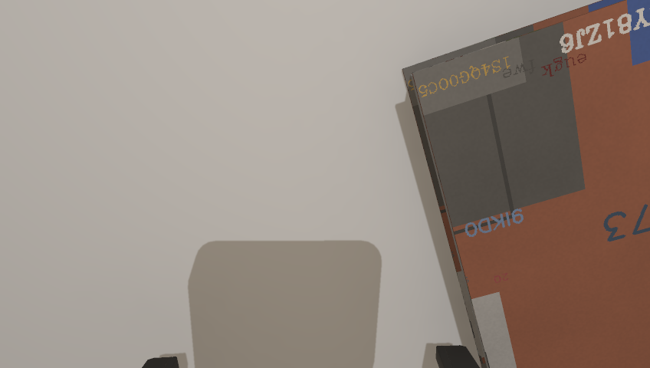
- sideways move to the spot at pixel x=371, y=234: right: 1.9 centimeters
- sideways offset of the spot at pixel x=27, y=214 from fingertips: left: 8.2 centimeters
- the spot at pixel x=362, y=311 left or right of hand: right
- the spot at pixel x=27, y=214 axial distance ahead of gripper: 1.0 centimeters
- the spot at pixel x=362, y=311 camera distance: 12.7 centimeters
